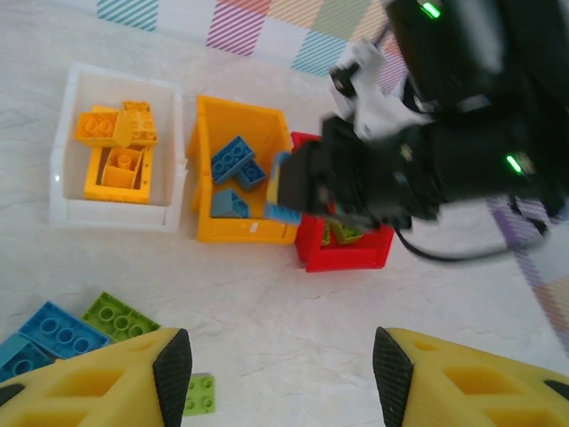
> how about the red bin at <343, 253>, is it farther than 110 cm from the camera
No
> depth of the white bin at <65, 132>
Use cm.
33.3 cm
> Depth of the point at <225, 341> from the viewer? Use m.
0.368 m
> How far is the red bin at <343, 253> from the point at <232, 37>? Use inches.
17.5 in
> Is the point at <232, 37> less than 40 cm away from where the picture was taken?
No
